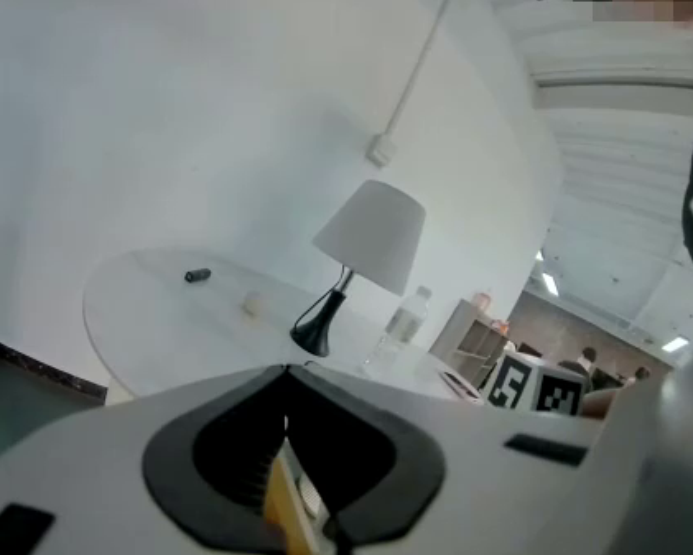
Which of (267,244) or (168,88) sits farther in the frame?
(267,244)

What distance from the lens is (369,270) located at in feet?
1.439

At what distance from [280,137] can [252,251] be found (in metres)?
0.382

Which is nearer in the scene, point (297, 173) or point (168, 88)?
point (168, 88)

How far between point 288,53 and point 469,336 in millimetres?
1732

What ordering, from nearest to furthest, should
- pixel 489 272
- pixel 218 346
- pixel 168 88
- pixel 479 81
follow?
pixel 218 346, pixel 168 88, pixel 479 81, pixel 489 272

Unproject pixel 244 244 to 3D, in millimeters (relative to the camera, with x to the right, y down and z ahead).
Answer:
(-326, -104, 744)

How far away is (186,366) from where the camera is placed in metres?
0.276

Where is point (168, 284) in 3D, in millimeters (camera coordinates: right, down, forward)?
(-349, 21, 411)

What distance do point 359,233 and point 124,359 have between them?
411 mm

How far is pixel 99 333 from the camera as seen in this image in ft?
0.674

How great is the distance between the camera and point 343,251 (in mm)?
445

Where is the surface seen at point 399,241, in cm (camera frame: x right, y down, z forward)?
(9.8, -6.6, 46.3)

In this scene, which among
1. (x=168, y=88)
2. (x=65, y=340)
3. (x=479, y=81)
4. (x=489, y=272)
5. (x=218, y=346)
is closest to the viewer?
(x=218, y=346)

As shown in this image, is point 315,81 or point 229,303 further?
point 315,81

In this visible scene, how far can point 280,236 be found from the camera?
800 millimetres

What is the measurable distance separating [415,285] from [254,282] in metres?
0.831

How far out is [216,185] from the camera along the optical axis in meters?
0.626

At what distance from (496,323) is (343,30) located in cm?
204.1

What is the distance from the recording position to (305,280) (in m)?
0.920

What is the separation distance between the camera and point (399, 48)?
2.492 feet

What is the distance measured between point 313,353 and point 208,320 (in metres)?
0.230

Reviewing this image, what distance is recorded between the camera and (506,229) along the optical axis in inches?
63.15
